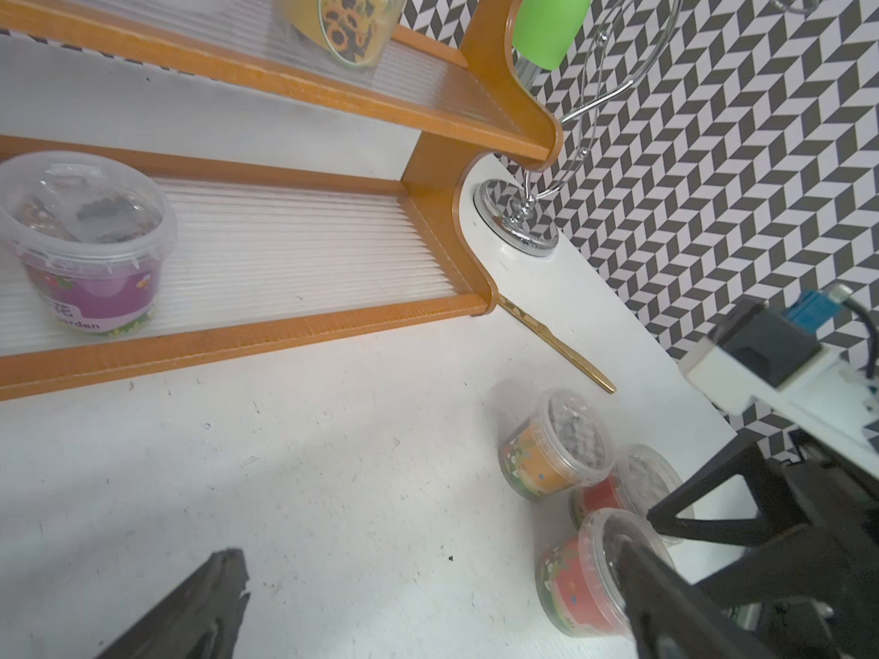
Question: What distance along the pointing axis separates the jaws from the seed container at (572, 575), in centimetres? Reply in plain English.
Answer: Along where the gripper points, the separation between its tips and the seed container at (572, 575) is 9.0 centimetres.

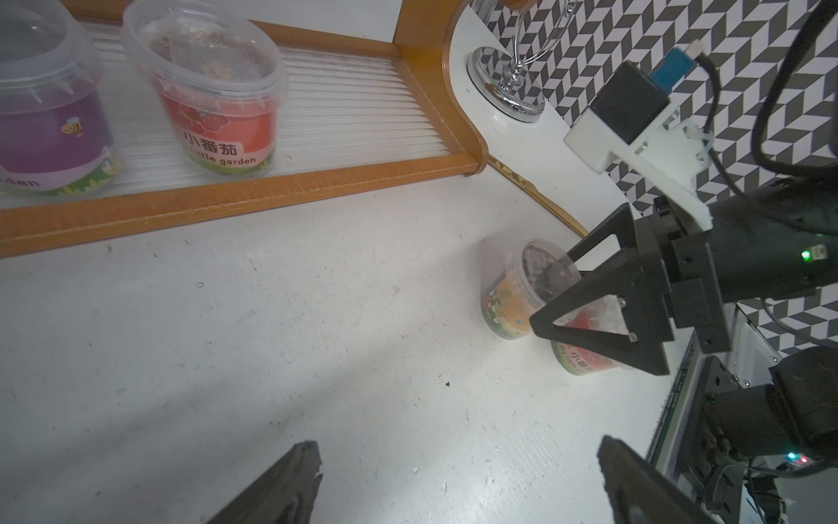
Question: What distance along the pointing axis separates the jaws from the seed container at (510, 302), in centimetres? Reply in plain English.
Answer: Along where the gripper points, the separation between its tips and the seed container at (510, 302) is 14.4 centimetres.

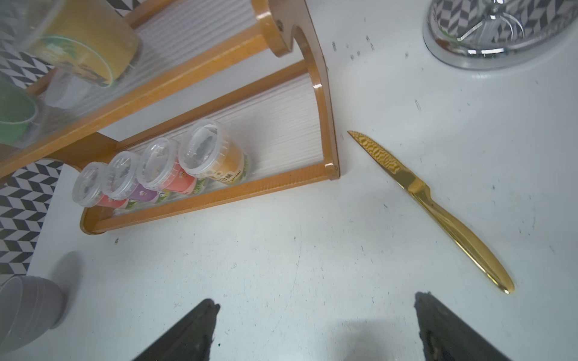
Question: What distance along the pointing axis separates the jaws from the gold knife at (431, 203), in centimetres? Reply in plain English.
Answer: Along where the gripper points, the separation between its tips and the gold knife at (431, 203) is 11.9 centimetres.

